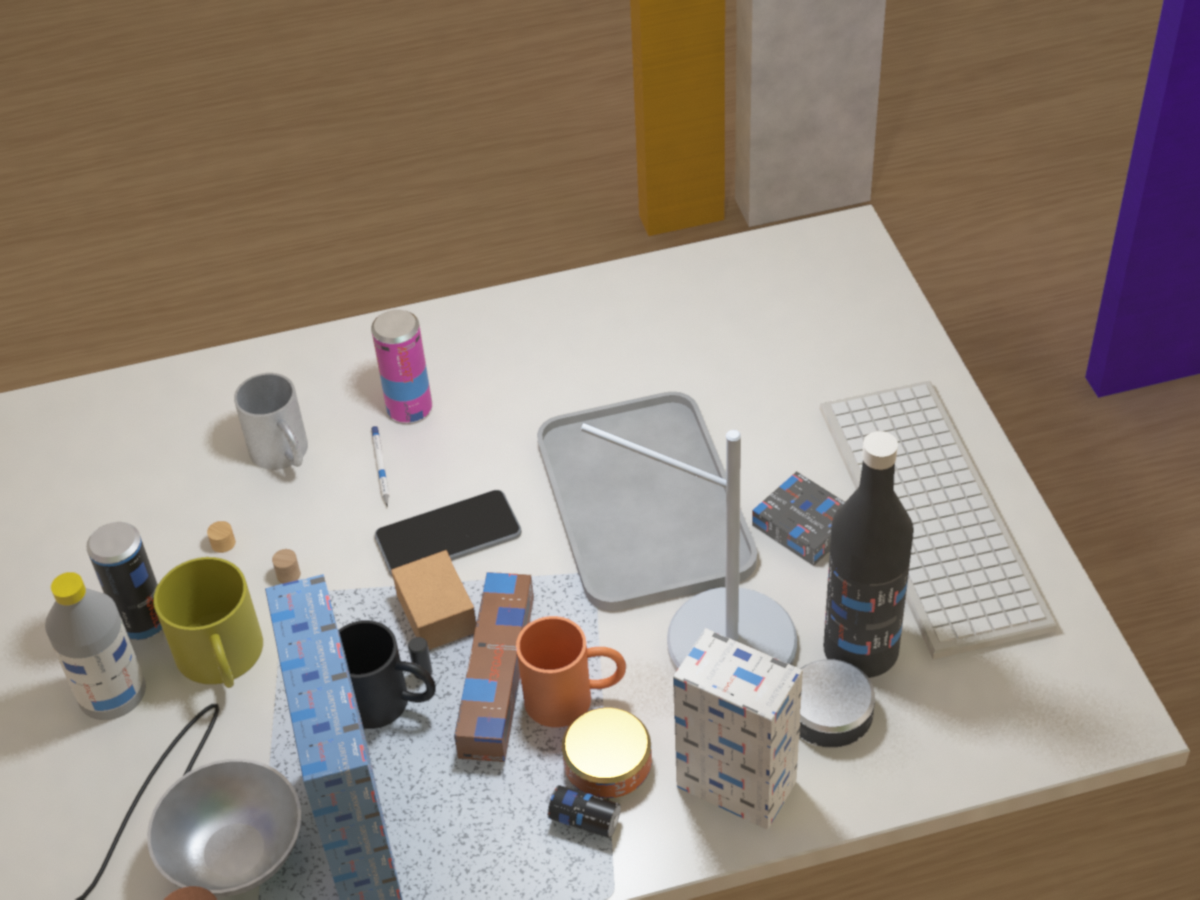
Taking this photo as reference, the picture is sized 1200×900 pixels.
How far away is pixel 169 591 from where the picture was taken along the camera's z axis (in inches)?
72.53

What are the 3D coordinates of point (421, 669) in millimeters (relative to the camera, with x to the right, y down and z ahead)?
(-171, 210, 1760)

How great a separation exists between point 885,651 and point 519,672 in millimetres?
361

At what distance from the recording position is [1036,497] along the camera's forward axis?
1964 millimetres

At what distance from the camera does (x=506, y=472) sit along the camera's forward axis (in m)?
2.02

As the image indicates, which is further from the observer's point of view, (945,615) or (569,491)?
(569,491)

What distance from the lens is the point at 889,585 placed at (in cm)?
171.2

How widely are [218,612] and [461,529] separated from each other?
0.877ft

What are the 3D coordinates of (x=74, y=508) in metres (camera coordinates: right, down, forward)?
(-0.577, 0.064, 2.019)

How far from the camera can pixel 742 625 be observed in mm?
1850

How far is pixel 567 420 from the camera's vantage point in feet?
6.75

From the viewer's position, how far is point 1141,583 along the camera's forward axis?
2.69 meters

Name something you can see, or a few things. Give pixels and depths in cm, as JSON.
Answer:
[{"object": "bottle", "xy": [869, 566], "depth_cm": 168.8}, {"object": "phone", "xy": [450, 530], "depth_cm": 196.1}]

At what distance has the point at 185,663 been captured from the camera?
183.2 centimetres

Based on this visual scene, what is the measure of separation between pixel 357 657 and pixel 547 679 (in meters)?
0.21

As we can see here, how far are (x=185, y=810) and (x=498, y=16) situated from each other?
2.37 m

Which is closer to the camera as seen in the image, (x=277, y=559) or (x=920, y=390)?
(x=277, y=559)

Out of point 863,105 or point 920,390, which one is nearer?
point 920,390
